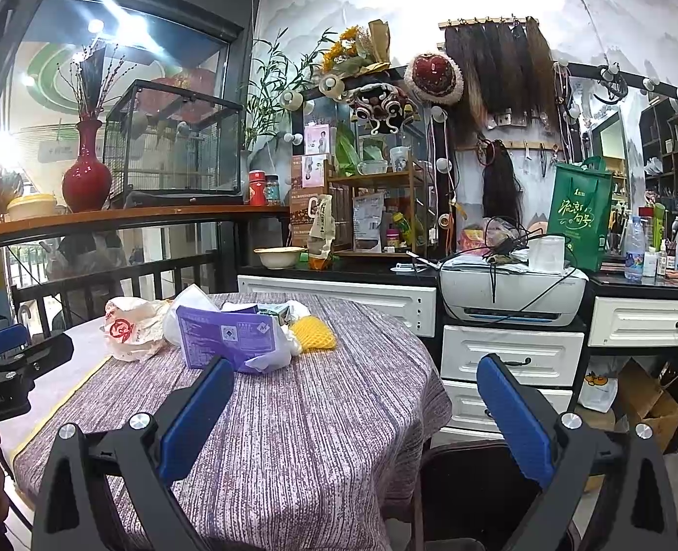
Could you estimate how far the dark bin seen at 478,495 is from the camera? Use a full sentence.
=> The scene depth at the dark bin seen at 478,495 is 40.7 centimetres.
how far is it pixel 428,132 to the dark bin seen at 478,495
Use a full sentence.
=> Pixel 428,132 and the dark bin seen at 478,495 are 119.5 centimetres apart.
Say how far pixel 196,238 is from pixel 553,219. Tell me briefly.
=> Pixel 196,238 and pixel 553,219 are 181.1 centimetres apart.
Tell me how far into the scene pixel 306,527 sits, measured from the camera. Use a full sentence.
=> The estimated depth of pixel 306,527 from the camera is 16.4 centimetres.
